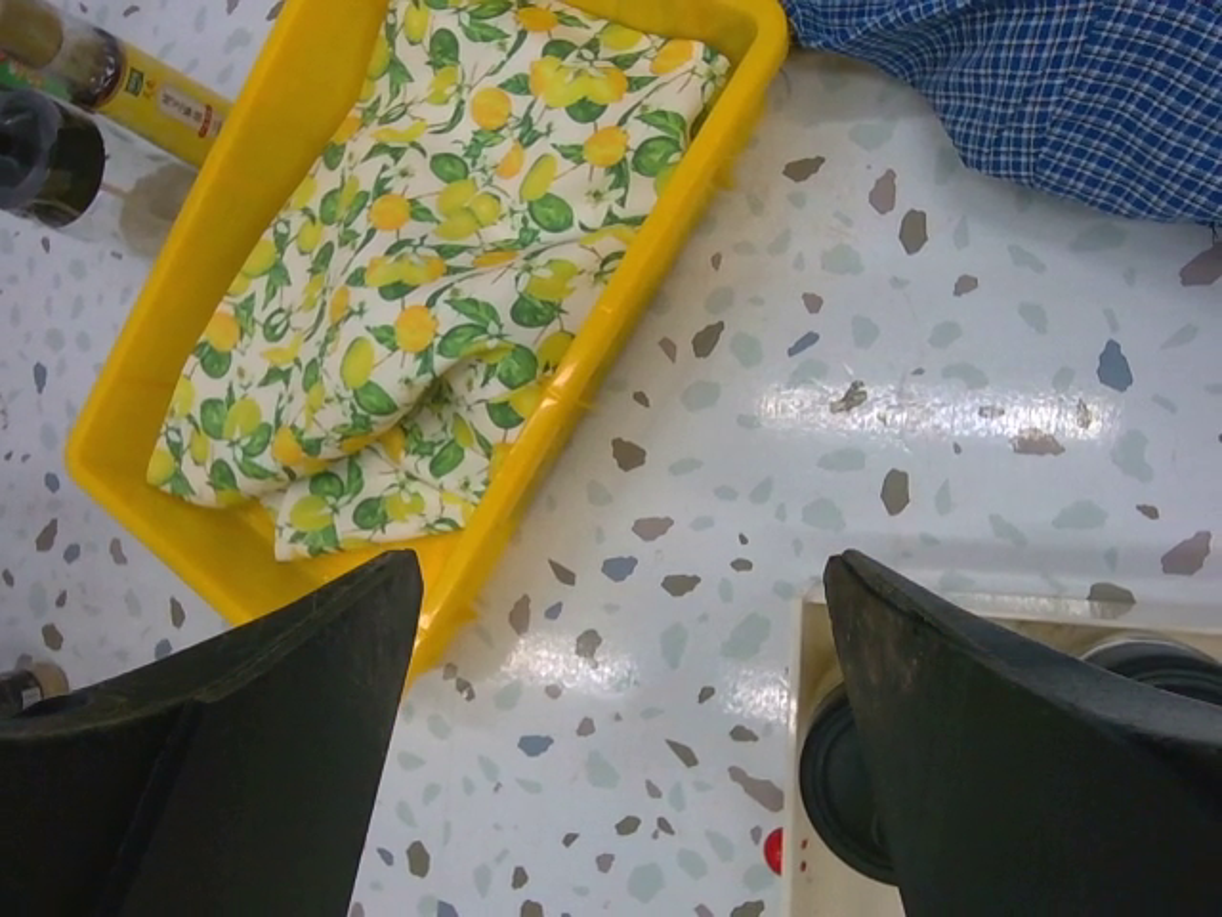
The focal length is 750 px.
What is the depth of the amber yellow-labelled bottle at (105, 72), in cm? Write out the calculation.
Actual span: about 3.7 cm
Opposite edges: (86, 109), (122, 42)
Apparent span = sqrt((122 - 86)^2 + (109 - 42)^2) = 76 px
Distance from the camera = focal length * actual span / apparent span = 750 * 3.7 / 76 = 36.5 cm
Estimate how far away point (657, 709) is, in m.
0.368
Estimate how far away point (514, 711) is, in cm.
39.1
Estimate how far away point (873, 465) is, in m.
0.343
